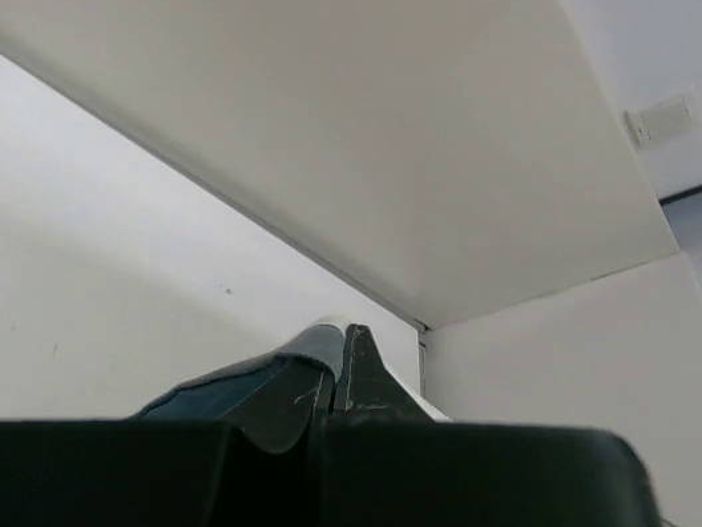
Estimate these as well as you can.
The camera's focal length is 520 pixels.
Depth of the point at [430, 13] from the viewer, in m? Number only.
0.564
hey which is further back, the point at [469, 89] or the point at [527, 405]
point at [527, 405]
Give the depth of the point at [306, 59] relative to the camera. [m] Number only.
0.620
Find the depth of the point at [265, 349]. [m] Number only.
0.802
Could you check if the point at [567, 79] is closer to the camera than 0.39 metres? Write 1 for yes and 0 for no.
0
